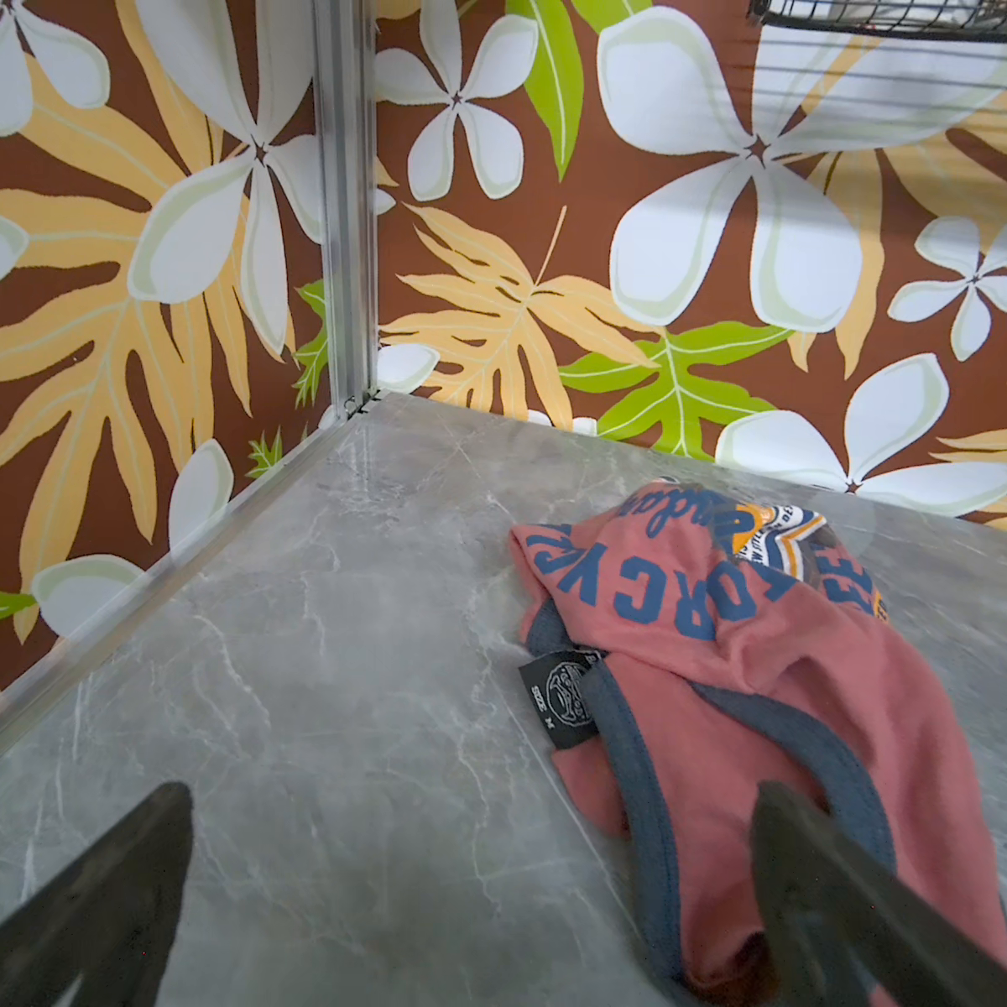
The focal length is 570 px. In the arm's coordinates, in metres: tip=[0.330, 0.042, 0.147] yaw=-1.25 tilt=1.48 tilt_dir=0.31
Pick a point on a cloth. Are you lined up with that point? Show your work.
Cloth: at (755, 676)
Where the gripper would land if it went straight down: below the picture
Error right in the picture ≈ 0.118 m
Error up in the picture ≈ 0.097 m
Picture right, in the arm's axes = (cos(yaw), sin(yaw)) = (cos(-1.25), sin(-1.25)) = (0.315, -0.949)
Picture up, in the arm's axes = (-sin(yaw), cos(yaw)) = (0.949, 0.315)
Move = error right × picture right + error up × picture up = 0.118 × (0.315, -0.949) + 0.097 × (0.949, 0.315) = (0.129, -0.081) m
Target = tip + move = (0.330, 0.042) + (0.129, -0.081) = (0.459, -0.039) m
Distance to move = √(0.129² + (-0.081)²) = 0.152 m
Lined up (within 0.02 m)? 0.152 ≥ 0.02, so no
